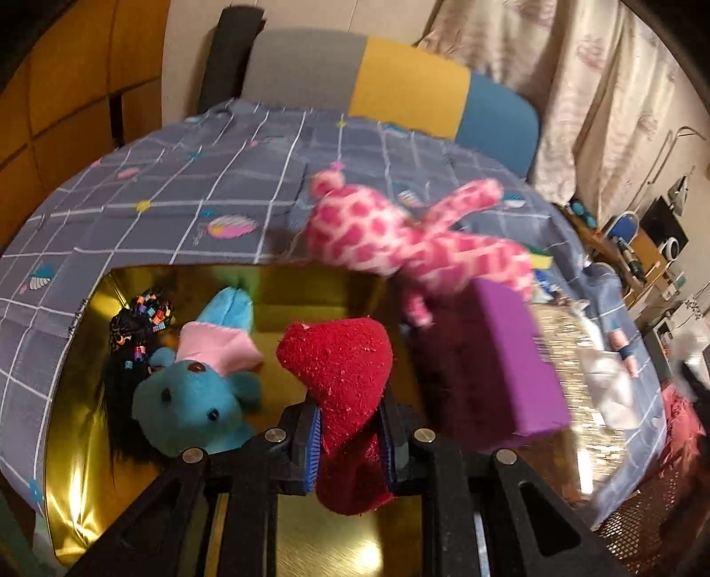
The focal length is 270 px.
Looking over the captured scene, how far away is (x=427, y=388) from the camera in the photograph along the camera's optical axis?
18.0 centimetres

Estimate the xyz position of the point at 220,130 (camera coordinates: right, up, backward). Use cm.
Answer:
(-32.7, 45.7, -52.8)

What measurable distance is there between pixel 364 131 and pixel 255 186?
1.226 ft

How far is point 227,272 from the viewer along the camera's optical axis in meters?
0.217

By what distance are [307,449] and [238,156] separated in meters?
0.524

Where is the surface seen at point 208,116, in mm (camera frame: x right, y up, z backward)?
(-415, 575, -575)

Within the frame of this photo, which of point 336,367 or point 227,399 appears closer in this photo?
point 336,367

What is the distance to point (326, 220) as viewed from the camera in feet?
0.719

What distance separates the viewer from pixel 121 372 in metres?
0.150

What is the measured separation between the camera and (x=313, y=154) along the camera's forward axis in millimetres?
493

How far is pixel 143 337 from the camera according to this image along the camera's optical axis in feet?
0.608

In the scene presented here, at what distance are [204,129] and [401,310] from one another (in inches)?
27.07

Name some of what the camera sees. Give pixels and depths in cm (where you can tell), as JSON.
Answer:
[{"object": "glittery gold tissue box", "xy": [568, 362], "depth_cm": 15.0}, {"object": "pink spotted plush toy", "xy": [417, 240], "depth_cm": 23.0}, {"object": "purple box", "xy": [497, 360], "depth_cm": 12.5}, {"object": "open gold box", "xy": [89, 466]}, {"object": "blue plush bear", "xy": [191, 400], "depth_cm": 13.4}, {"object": "red fuzzy sock", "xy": [344, 369], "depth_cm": 10.0}]

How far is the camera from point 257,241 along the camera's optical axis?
0.306 meters

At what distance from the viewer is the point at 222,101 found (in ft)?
2.258

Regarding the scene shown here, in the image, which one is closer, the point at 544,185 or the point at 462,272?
the point at 462,272

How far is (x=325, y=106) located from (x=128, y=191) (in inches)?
25.79

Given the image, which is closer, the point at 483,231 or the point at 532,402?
the point at 532,402
